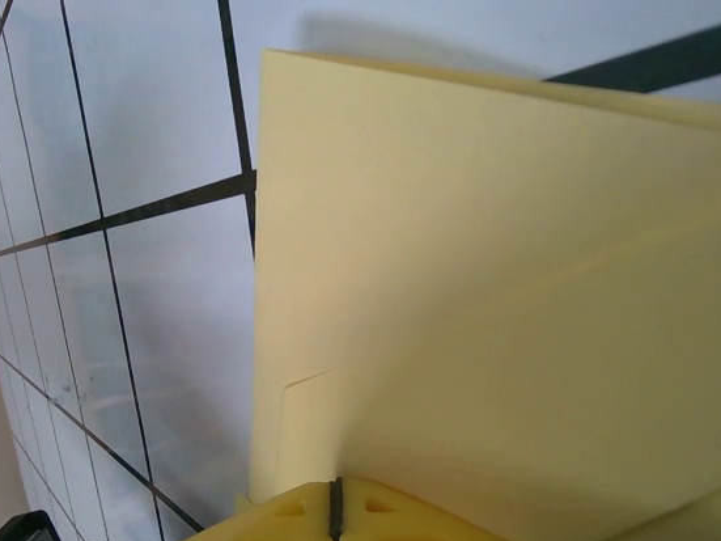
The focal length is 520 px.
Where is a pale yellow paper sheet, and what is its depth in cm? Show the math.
Location: (500, 334)
Endpoints: (494, 531), (510, 80)
Size in pixels = sqrt((510 - 494)**2 + (531 - 80)**2) = 451 px
Physical size ~ 5.8 cm
Depth = focal length * physical size / size in pixels = 520 * 5.8 / 451 = 6.7 cm
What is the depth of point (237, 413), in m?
0.127
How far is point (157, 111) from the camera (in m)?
0.128
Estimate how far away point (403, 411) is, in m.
0.081
